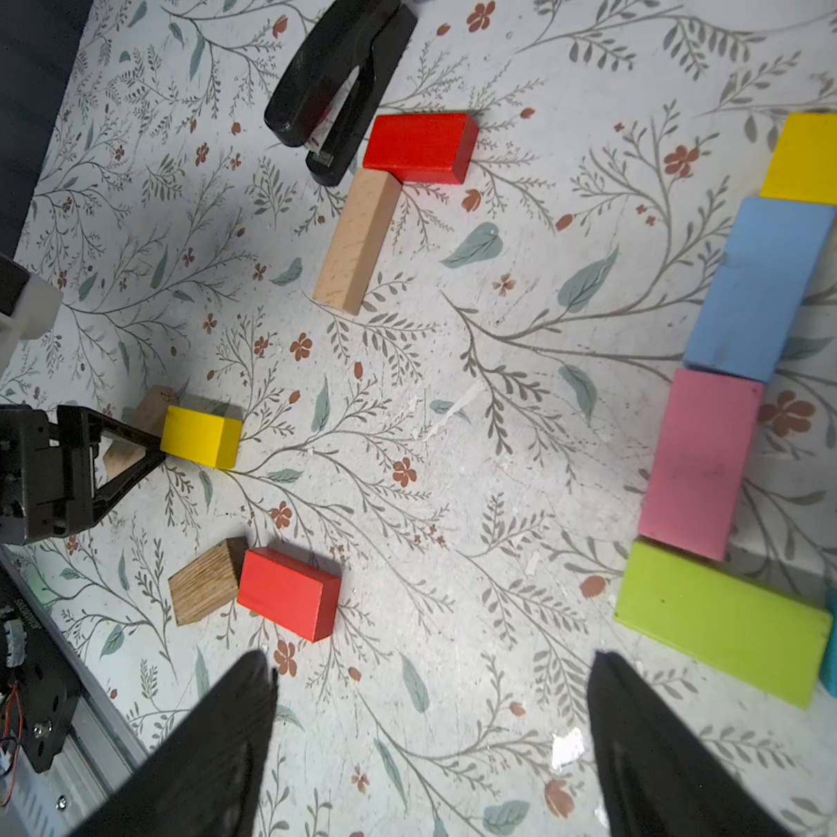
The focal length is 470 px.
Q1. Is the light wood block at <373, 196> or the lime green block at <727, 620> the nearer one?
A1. the lime green block

